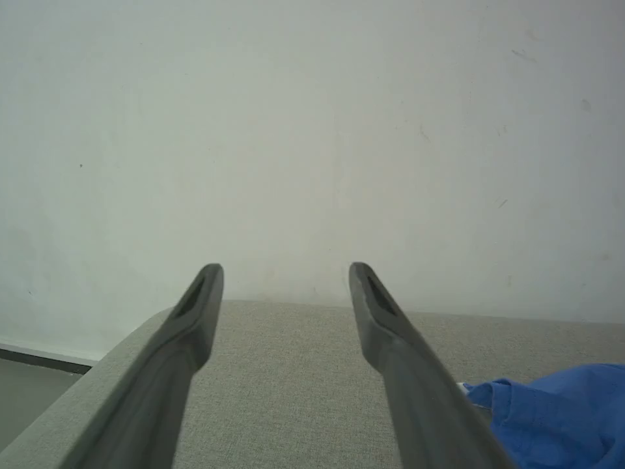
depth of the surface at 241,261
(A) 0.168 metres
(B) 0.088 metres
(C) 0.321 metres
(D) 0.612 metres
(D) 0.612 metres
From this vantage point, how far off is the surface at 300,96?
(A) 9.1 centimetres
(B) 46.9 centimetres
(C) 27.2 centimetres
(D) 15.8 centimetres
(B) 46.9 centimetres
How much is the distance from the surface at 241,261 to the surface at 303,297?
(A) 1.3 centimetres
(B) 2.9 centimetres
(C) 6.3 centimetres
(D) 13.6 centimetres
(D) 13.6 centimetres
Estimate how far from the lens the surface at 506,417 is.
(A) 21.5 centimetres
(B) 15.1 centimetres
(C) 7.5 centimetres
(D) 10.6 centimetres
(A) 21.5 centimetres
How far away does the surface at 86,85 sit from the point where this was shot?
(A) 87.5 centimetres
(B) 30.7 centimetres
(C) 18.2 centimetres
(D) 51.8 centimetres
(D) 51.8 centimetres
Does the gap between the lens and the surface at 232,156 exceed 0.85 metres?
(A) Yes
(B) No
(B) No
